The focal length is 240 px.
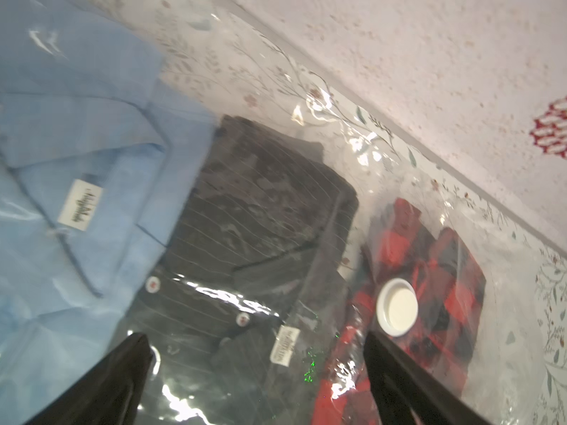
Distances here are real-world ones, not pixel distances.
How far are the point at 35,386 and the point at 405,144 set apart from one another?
1.461ft

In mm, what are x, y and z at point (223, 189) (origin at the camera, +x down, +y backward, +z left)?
(-21, -226, 60)

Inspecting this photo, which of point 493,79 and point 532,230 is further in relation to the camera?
point 532,230

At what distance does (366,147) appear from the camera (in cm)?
31.7

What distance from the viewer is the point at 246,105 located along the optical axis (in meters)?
0.252

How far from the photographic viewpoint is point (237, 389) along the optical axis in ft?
0.685

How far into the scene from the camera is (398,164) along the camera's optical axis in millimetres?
337

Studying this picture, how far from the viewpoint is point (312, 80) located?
0.296 meters

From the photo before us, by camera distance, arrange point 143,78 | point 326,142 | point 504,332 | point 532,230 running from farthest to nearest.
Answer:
point 532,230 → point 504,332 → point 326,142 → point 143,78

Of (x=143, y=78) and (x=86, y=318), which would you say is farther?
(x=143, y=78)

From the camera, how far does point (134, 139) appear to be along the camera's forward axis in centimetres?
20.0

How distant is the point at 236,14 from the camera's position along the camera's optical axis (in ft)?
0.869

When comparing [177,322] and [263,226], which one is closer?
[177,322]

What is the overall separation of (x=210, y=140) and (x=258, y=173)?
0.056 m

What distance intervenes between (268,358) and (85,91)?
27.6cm

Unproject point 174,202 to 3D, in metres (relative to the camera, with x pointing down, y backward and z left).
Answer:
(-0.009, -0.206, 0.099)

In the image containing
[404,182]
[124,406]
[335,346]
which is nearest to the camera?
[124,406]

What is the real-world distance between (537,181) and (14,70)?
26.80 inches

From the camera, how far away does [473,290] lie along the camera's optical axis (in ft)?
1.196

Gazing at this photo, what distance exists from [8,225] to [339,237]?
290 mm

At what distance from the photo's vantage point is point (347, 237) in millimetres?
283

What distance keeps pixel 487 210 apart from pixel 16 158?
581 millimetres

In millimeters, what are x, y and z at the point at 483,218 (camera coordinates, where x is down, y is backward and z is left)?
(9, -401, -309)
